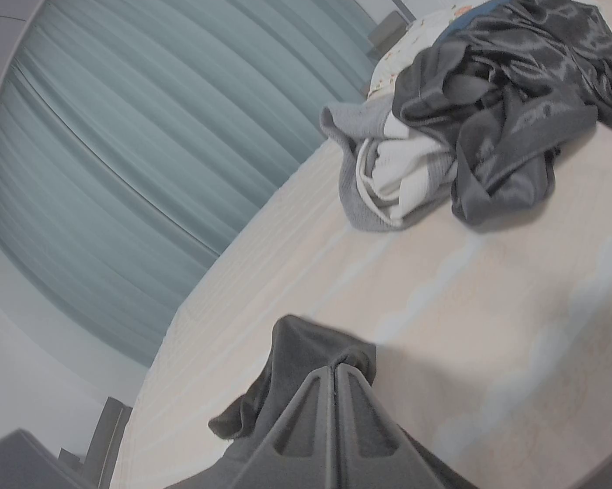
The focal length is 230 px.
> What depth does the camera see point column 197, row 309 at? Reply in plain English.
That's 71.8 centimetres.
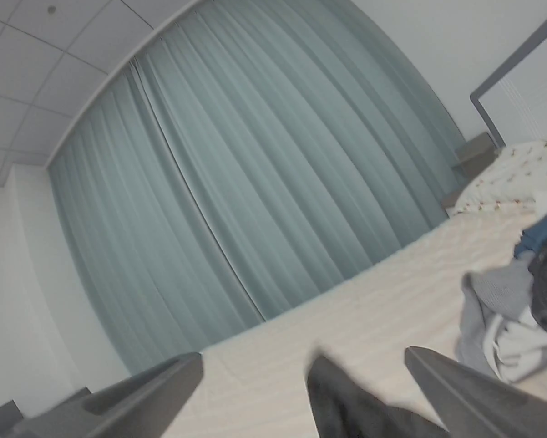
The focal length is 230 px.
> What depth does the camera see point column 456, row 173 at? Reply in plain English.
That's 120.6 centimetres.
